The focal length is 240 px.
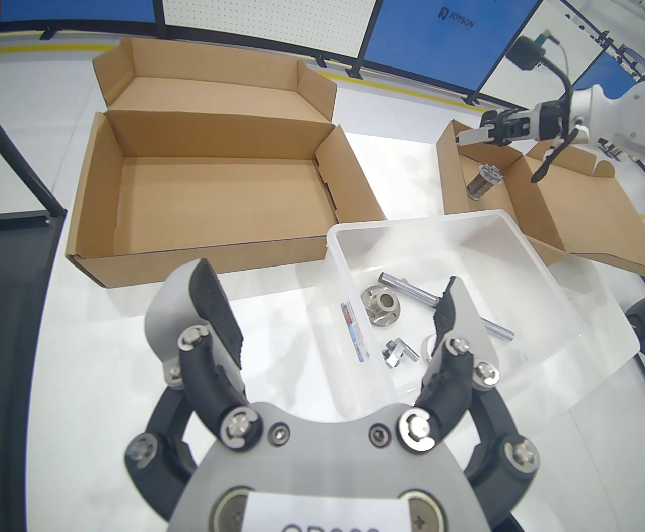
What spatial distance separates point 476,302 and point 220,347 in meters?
0.415

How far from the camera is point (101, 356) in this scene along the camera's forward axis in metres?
0.223

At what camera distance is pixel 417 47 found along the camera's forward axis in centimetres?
170.9

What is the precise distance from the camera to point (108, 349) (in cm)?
22.7

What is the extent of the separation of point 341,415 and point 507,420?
21.8 centimetres

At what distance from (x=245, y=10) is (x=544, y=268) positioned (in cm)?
194.5

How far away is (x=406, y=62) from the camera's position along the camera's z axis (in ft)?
5.885

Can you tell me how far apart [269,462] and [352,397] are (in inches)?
9.39

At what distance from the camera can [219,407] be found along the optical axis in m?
0.068

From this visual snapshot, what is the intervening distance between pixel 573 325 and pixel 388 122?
179.0cm

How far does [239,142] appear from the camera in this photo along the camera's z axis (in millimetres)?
367

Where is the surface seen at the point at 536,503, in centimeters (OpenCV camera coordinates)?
(25.6, 27.6, 24.3)

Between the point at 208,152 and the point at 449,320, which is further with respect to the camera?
the point at 208,152

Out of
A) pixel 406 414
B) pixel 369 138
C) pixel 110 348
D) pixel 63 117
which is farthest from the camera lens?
pixel 63 117

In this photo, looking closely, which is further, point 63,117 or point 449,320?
point 63,117

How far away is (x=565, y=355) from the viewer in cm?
36.4

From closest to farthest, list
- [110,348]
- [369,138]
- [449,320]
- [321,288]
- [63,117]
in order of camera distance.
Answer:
[449,320] < [110,348] < [321,288] < [369,138] < [63,117]

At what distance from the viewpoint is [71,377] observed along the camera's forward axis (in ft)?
0.684

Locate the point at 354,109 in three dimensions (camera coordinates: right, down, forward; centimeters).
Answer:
(25.3, -108.9, 163.2)

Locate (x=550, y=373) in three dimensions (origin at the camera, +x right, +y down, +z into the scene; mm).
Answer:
(351, 160, 340)

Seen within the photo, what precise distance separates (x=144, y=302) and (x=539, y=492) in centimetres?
51.0

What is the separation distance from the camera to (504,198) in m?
0.544

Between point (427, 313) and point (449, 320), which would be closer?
point (449, 320)
